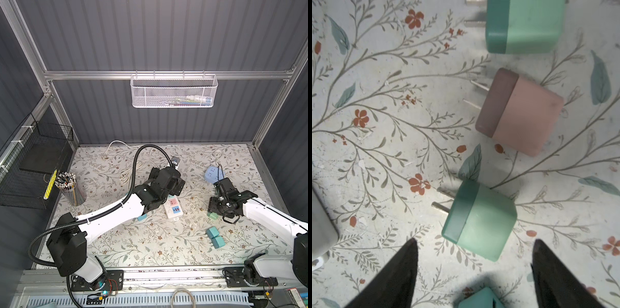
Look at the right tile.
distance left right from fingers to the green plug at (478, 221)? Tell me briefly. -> For the green plug at (478, 221): 0.4 cm right.
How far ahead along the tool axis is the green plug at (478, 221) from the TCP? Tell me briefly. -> 2.6 cm from the fingertips.
